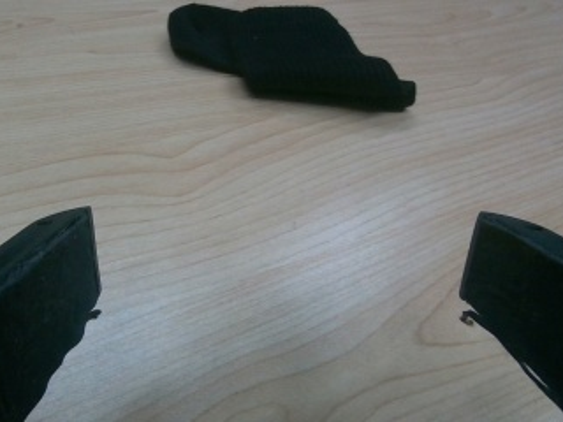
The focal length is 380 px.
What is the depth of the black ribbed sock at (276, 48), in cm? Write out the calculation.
Physical size ≈ 13.1 cm
Opposite edges: (169, 36), (387, 62)
Apparent size = √((387 − 169)² + (62 − 36)²) = 220 px
Distance = focal length × physical size / apparent size = 380 × 13.1 / 220 = 22.6 cm
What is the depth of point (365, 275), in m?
0.149
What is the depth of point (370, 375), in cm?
12.3
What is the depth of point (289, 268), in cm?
14.8
